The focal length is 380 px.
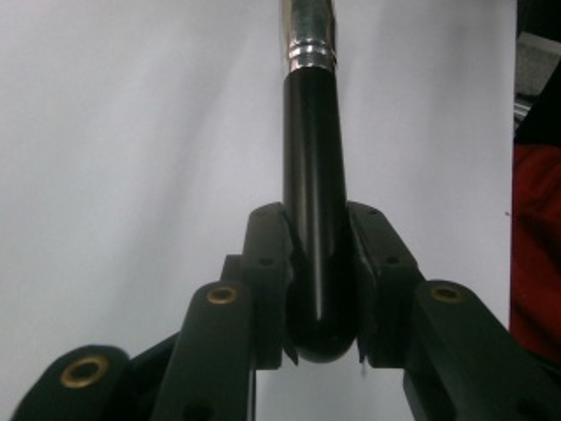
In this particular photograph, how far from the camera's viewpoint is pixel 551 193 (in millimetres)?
287

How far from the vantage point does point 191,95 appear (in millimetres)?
211

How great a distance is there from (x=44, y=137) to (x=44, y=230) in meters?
0.05

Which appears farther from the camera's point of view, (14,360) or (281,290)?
(14,360)

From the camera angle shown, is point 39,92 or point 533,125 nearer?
point 39,92

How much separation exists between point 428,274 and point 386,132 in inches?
3.38

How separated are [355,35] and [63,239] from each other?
21.6cm

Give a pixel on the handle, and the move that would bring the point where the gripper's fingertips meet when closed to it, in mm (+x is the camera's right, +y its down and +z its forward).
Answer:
[314, 264], offset (-1, 5, -26)

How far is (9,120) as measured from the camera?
0.612 ft

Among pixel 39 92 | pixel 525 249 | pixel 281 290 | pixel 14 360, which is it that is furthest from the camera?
pixel 525 249

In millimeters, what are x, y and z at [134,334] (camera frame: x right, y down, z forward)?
(-58, 49, 150)

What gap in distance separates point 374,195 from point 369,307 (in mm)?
128

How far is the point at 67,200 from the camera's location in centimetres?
17.1

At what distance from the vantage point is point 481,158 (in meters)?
0.22

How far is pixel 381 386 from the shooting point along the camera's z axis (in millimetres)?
154

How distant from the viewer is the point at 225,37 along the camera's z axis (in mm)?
237

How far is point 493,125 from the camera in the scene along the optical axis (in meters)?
0.24

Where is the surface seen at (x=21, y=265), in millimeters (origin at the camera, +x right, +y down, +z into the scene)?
(-107, 23, 155)
